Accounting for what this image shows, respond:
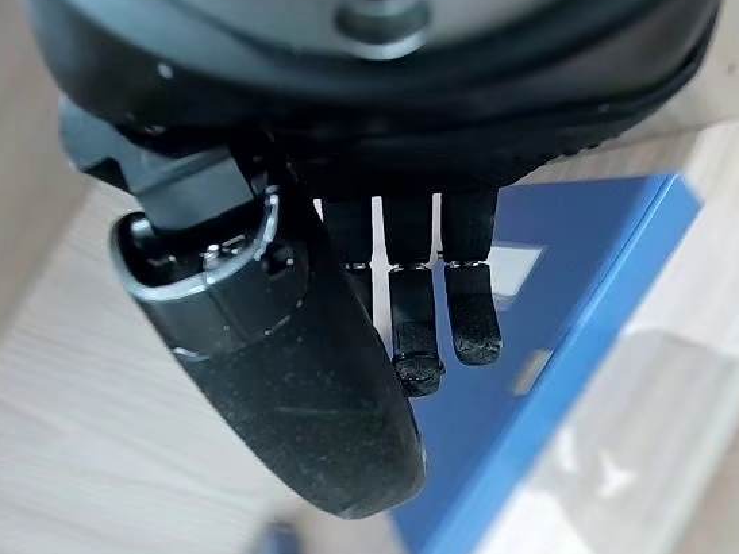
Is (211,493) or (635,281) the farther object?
(211,493)

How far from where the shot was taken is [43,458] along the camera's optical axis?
0.374m

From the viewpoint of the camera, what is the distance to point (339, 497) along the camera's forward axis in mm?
79

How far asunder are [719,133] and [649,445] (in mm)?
193

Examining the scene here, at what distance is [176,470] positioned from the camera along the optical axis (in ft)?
1.339

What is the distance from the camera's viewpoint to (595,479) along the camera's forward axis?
213mm

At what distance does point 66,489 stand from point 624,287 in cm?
50.5

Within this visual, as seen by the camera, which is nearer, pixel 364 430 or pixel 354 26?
pixel 354 26

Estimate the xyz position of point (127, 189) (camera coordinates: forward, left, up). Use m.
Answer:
(0.061, 0.036, 0.013)

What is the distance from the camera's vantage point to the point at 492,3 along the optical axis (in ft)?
0.147

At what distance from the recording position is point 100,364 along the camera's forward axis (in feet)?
1.259

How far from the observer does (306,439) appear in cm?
6.9

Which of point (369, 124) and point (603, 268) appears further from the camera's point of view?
point (603, 268)

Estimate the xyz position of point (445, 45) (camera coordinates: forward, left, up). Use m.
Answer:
(0.048, -0.008, 0.026)

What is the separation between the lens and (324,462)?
7.3cm

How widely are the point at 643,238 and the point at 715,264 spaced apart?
0.035 meters

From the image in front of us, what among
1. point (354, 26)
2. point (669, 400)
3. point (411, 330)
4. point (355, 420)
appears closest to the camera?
point (354, 26)

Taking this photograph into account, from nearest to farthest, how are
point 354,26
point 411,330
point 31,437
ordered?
point 354,26
point 411,330
point 31,437

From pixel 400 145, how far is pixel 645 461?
0.220m

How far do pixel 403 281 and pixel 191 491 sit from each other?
0.402 metres

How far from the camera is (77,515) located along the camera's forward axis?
38.6 centimetres

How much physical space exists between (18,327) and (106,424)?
119 mm

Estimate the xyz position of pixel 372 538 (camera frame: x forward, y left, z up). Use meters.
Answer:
(0.311, -0.002, -0.204)
